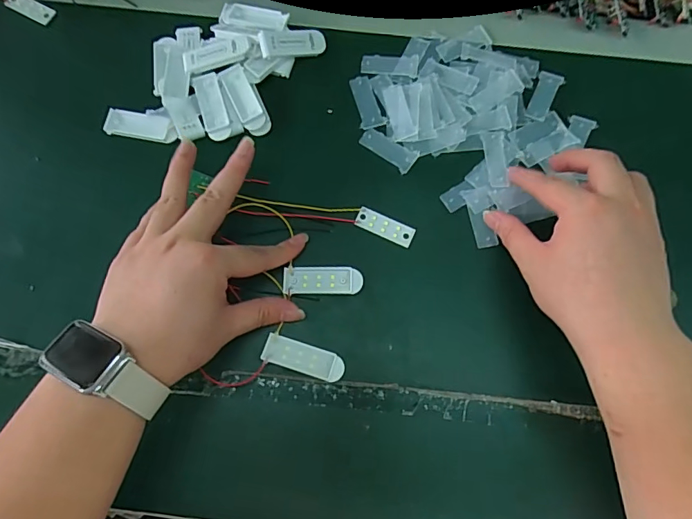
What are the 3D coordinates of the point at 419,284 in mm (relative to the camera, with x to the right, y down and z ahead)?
(55, 19, 349)

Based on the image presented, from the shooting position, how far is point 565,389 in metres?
0.33

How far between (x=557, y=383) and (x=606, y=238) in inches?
4.62

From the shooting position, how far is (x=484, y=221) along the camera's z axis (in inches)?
14.16

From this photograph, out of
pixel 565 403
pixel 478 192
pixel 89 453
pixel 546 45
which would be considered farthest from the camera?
pixel 546 45

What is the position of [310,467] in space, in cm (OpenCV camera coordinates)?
(-2.5, 14.3, 31.9)

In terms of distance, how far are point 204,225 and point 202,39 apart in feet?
0.62

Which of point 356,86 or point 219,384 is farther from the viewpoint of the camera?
point 356,86

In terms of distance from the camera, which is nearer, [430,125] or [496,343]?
[496,343]

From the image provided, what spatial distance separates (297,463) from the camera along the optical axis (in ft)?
1.05

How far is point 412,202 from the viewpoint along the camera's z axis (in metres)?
0.37

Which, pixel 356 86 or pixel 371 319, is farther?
pixel 356 86

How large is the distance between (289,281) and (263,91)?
0.545 feet

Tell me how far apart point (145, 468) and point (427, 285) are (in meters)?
0.24

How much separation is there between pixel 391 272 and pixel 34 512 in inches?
9.93

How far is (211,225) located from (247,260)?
0.113ft

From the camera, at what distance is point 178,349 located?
277 millimetres

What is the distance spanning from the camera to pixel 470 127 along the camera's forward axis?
0.38 metres

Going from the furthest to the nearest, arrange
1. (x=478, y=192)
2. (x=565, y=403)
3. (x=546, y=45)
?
1. (x=546, y=45)
2. (x=478, y=192)
3. (x=565, y=403)

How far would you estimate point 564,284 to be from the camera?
0.931 feet

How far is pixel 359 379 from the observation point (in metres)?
0.33

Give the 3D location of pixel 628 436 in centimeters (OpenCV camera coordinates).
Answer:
(15.8, 9.9, 25.9)

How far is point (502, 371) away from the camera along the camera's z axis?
333 millimetres
